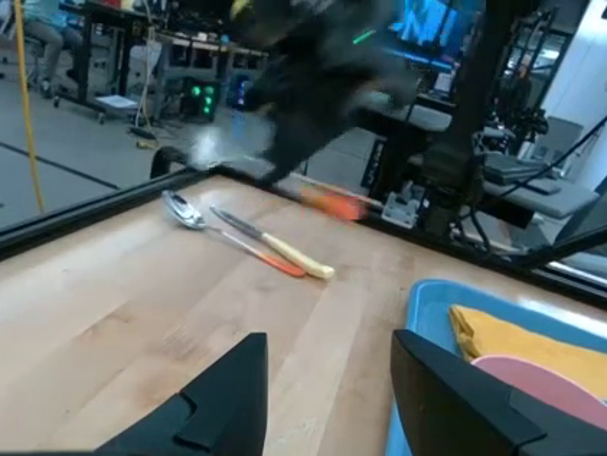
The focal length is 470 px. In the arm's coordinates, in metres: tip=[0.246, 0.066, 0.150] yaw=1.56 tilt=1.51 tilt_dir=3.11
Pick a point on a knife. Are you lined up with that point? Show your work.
Knife: at (322, 272)
Going straight down, the gripper lands: below the picture
Gap right in the picture ≈ 0.074 m
Gap up in the picture ≈ 0.393 m
Picture right, in the arm's axes = (cos(yaw), sin(yaw)) = (cos(1.56), sin(1.56)) = (0.011, 1.000)
Picture up, in the arm's axes = (-sin(yaw), cos(yaw)) = (-1.000, 0.011)
Move = gap right * picture right + gap up * picture up = 0.074 * (0.011, 1.000) + 0.393 * (-1.000, 0.011) = (-0.392, 0.078) m
Target = tip + move = (0.246, 0.066) + (-0.392, 0.078) = (-0.146, 0.144) m
Length of the move = sqrt((-0.392)^2 + 0.078^2) = 0.400 m
Lined up (within 0.02 m)? 0.400 >= 0.02, so no
